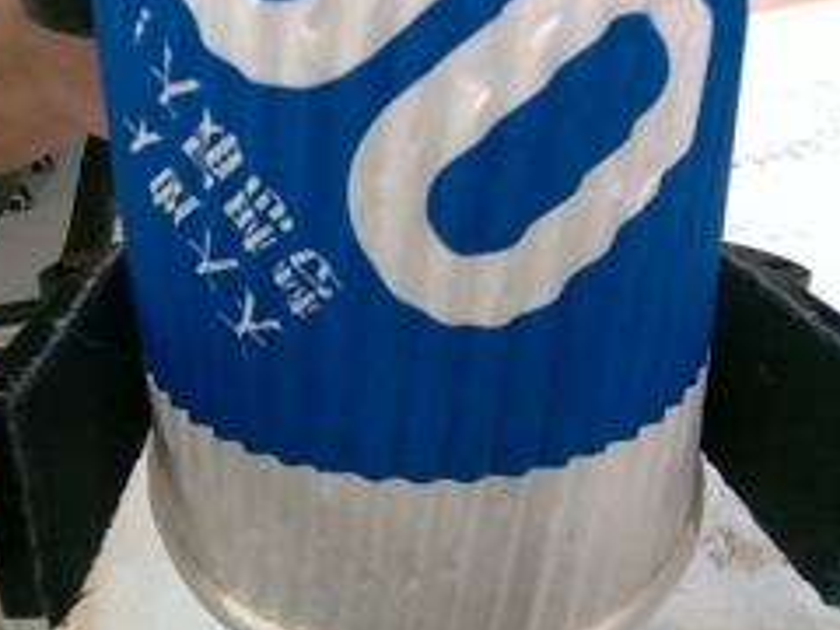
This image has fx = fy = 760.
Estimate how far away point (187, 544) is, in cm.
9.6
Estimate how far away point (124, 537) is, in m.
0.233
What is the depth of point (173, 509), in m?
0.096
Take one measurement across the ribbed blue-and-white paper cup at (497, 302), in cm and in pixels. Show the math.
Actual size: about 6.2 cm
Opposite edges: (138, 302), (712, 302)
Size in pixels = 712 - 138 = 574 px
